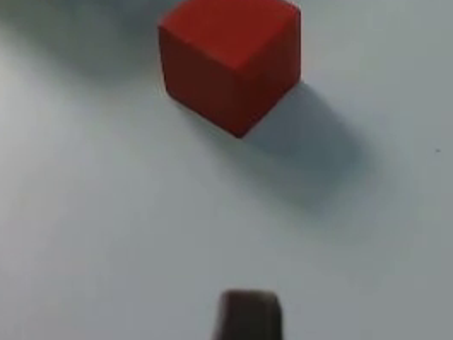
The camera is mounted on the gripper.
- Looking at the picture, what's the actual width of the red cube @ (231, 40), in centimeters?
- Maybe 7.2 centimeters.
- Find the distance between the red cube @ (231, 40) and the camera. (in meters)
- 0.487 meters, roughly.
